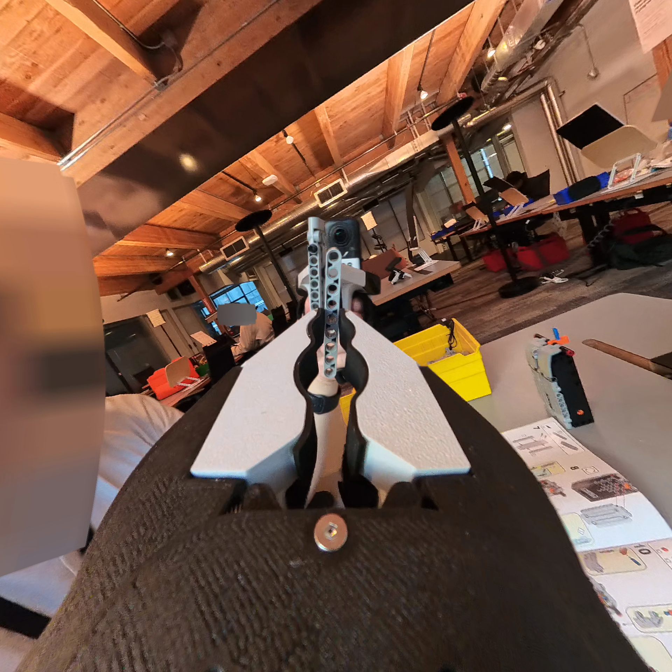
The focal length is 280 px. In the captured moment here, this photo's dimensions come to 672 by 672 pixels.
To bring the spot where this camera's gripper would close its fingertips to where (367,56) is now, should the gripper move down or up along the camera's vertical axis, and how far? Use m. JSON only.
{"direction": "up", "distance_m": 2.236}

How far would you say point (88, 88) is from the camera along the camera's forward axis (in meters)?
2.500

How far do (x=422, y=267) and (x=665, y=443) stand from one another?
200.8cm

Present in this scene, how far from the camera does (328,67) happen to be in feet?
7.610

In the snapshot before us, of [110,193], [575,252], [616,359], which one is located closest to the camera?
[616,359]

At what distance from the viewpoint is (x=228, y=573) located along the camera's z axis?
4.5 centimetres

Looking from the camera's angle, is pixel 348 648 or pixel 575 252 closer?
pixel 348 648

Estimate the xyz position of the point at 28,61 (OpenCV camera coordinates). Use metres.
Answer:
(-2.308, -2.061, 2.114)

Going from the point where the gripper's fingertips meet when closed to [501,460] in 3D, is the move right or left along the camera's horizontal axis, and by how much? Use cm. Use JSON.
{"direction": "right", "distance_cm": 4.0}

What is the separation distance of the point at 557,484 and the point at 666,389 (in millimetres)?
219

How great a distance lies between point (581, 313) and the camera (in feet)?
2.089

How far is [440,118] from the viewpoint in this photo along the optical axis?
2.699 metres

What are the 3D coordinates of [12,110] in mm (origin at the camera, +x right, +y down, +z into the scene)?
(-2741, -1911, 2385)

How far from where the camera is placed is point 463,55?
4534 millimetres

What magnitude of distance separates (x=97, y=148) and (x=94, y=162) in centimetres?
12.9

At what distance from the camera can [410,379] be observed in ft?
0.294

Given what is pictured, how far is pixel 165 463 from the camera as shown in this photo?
0.065 metres

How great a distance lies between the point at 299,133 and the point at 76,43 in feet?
10.629

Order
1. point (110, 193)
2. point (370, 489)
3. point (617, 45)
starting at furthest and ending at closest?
point (617, 45) > point (110, 193) > point (370, 489)

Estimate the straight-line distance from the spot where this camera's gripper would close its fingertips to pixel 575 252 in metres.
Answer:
4.455

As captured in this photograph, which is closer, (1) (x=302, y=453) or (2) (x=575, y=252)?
(1) (x=302, y=453)

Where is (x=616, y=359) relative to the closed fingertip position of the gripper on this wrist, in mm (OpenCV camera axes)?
(453, 51, 300)

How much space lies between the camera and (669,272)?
6.598 ft

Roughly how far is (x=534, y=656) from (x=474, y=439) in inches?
1.51

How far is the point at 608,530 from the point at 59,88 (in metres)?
4.056

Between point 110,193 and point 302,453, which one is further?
point 110,193

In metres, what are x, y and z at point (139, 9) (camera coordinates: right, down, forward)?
(-1.494, -2.475, 2.140)
